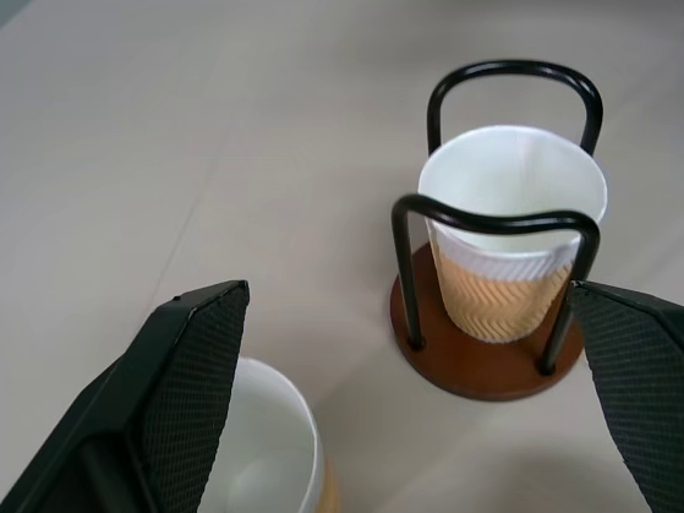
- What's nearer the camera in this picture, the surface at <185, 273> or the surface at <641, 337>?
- The surface at <641, 337>
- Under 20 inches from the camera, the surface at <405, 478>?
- Yes
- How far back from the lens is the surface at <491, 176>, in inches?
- 8.9 inches
